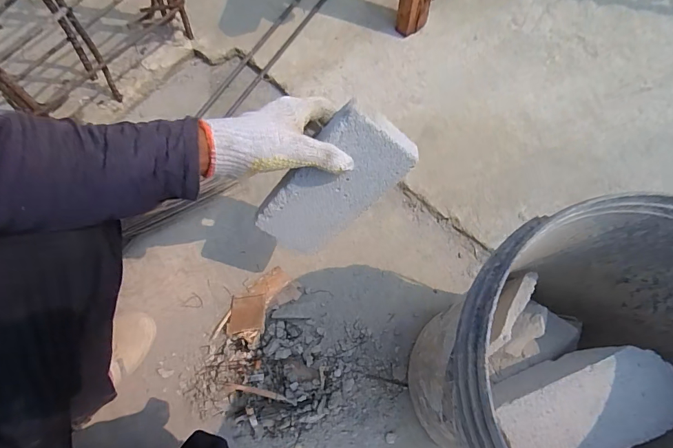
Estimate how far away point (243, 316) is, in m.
0.666
